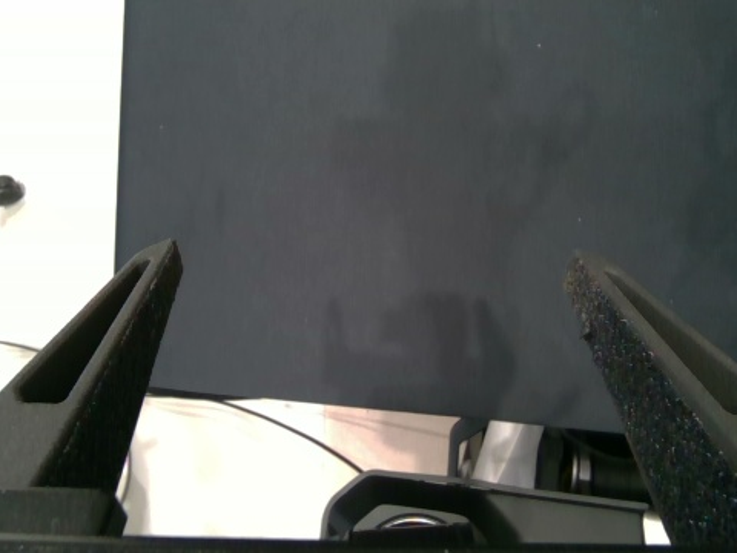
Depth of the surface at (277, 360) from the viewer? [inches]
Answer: ~14.6 in
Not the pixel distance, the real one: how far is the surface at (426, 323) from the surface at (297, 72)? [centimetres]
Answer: ~20.6 cm
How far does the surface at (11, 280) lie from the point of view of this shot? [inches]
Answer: ~47.2 in
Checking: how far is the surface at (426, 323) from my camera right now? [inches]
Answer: ~14.1 in
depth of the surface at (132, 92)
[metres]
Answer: ~0.380 m
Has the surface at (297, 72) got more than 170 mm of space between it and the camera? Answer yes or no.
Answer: yes
